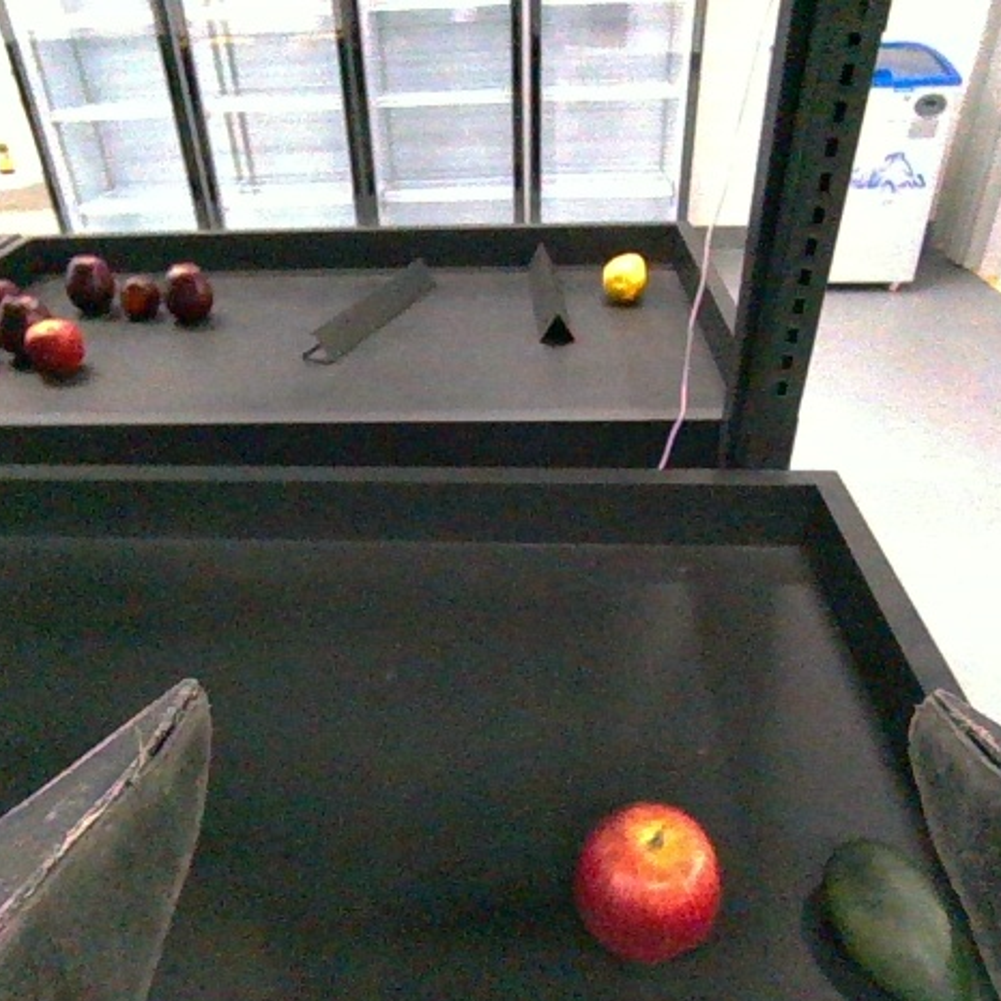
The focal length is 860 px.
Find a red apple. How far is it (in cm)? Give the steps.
Pixel: (645, 881)
Endpoints: (647, 802), (647, 963)
Apparent span = 963 - 802 = 161 px
Real span ≈ 8.4 cm
Depth = focal length * real span / apparent span = 860 * 8.4 / 161 = 44.9 cm
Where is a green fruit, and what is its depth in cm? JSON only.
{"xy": [896, 931], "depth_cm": 45.0}
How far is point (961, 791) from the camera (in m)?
0.09
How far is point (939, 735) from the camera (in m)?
0.10
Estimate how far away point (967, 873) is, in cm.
9.0
